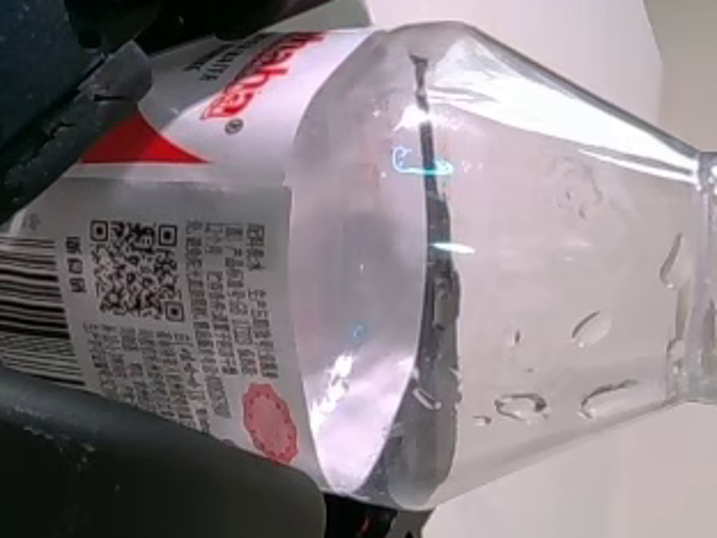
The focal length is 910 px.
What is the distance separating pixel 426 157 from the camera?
0.099 metres

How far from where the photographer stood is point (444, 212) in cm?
9.8

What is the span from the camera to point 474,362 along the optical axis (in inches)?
3.95

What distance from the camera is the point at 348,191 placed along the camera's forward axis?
0.095 meters

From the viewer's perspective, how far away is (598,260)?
4.03 inches

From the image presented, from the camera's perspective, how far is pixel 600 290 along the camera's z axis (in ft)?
0.336

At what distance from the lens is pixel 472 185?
0.100m
